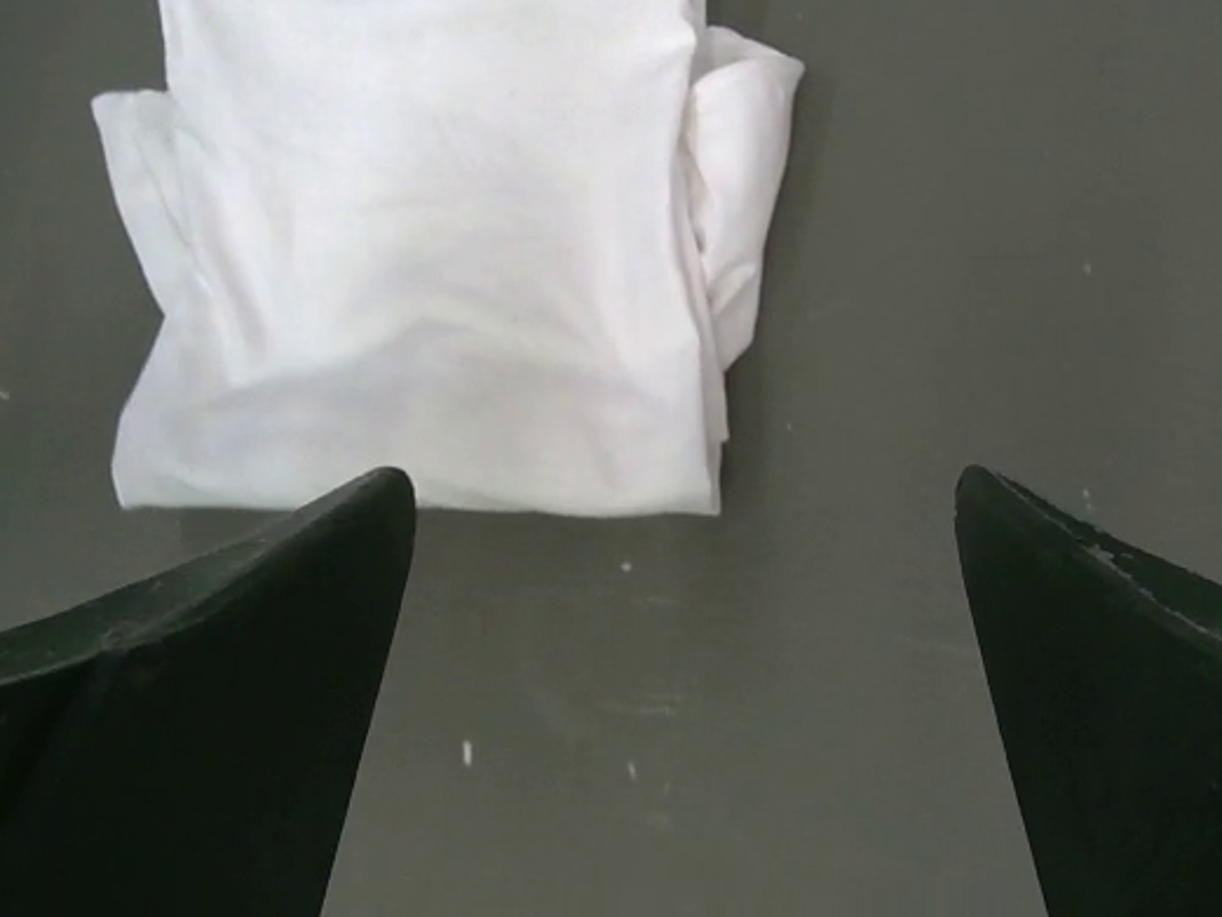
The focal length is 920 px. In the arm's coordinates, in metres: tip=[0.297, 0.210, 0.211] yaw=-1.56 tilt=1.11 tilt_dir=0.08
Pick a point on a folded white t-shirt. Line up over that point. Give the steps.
Folded white t-shirt: at (425, 226)
Where the gripper would land: (755, 541)
Error right in the picture ≈ -0.126 m
Error up in the picture ≈ 0.118 m
Picture right, in the arm's axes = (cos(yaw), sin(yaw)) = (cos(-1.56), sin(-1.56)) = (0.011, -1.000)
Picture up, in the arm's axes = (-sin(yaw), cos(yaw)) = (1.000, 0.011)
Move = error right * picture right + error up * picture up = -0.126 * (0.011, -1.000) + 0.118 * (1.000, 0.011) = (0.117, 0.127) m
New position = tip + move = (0.297, 0.210) + (0.117, 0.127) = (0.414, 0.337) m
Distance to move = sqrt(0.117^2 + 0.127^2) = 0.173 m
Lined up before moving (within 0.02 m)? 0.173 >= 0.02, so no
